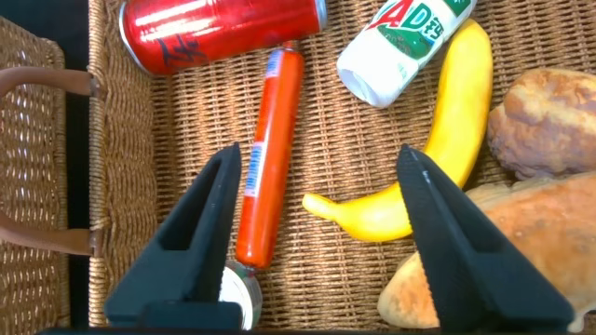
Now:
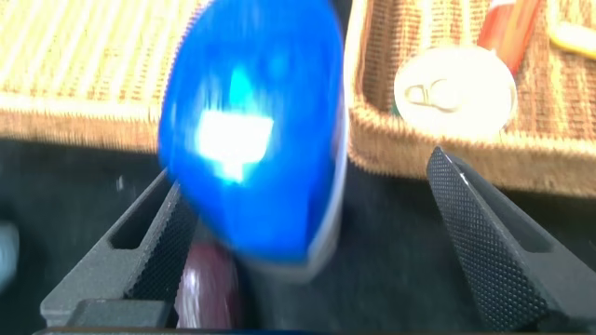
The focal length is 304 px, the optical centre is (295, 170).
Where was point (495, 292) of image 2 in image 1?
on the gripper
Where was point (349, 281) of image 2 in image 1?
out of view
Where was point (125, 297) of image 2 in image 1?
on the gripper
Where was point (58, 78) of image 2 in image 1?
out of view
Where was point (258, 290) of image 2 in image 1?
out of view
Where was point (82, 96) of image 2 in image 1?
out of view
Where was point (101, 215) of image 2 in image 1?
out of view
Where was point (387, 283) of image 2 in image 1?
out of view
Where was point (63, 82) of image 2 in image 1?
out of view
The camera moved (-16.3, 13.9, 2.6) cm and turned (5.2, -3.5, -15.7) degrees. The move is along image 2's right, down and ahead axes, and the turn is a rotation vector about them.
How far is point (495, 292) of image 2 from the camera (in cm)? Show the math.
Match in image 1: it moves with the camera, so can't triangulate
Estimated depth ≈ 8.3 cm
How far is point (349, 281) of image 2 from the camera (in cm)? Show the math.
Match in image 1: out of view, so can't triangulate
Estimated depth ≈ 19.1 cm
